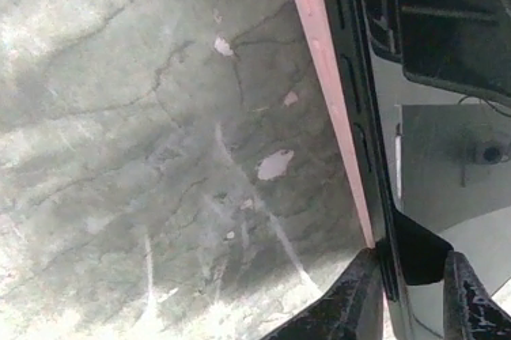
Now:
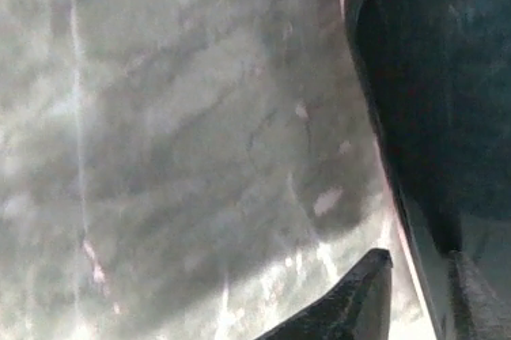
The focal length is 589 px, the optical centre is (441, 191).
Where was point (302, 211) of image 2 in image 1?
[241, 174]
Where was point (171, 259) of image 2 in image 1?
[68, 216]
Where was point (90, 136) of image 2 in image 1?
out of view
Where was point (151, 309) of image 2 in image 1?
[50, 275]
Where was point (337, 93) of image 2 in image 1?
[272, 28]
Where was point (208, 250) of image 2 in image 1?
[117, 211]
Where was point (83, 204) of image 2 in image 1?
out of view
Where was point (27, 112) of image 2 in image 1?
out of view
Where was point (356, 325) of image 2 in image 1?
on the gripper
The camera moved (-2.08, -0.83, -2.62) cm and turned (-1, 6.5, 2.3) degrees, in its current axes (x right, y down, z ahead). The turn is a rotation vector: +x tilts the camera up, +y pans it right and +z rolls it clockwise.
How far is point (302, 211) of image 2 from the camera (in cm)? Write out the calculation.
In image 1: (241, 174)
Lens distortion: small
Without the rotation = (241, 174) rotated by (1, -6.5, -2.3) degrees = (162, 172)
Shift in x = 162 - 302 = -140 px
Pixels from centre = 162 - 441 = -279 px
Depth = (focal length * move right - pixels from centre * move ahead) / shift = (589 * (-2.08) - (-279) * (-2.62)) / (-140) = (-1225.12 - 730.98) / (-140) = -1956.1 / (-140) = 14.0 cm
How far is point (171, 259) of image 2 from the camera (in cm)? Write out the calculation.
In image 1: (68, 216)
Lens distortion: small
Without the rotation = (68, 216) rotated by (1, -6.5, -2.3) degrees = (-32, 225)
Shift in x = -32 - 171 = -203 px
Pixels from centre = -32 - 441 = -473 px
Depth = (focal length * move right - pixels from centre * move ahead) / shift = (589 * (-2.08) - (-473) * (-2.62)) / (-203) = (-1225.12 - 1239.26) / (-203) = -2464.38 / (-203) = 12.1 cm
